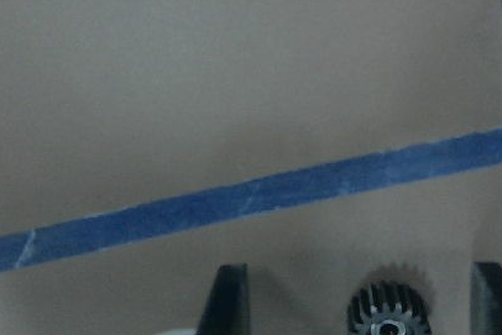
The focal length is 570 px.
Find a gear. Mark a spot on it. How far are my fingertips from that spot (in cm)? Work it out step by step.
Where the fingertips would meet: at (358, 291), depth ~ 16.0 cm
Gear: at (388, 322), depth ~ 15.4 cm
Forward = object depth - fingertip depth = 15.4 - 16.0 = -0.6 cm
Right of the fingertips ~ 0.8 cm
Down from the fingertips ~ 0.6 cm
Distance = sqrt(forward**2 + right**2 + down**2) = sqrt((-0.6)**2 + 0.8**2 + 0.6**2) = 1.2 cm
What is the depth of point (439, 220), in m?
0.154
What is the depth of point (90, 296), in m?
0.160
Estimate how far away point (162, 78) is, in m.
0.146
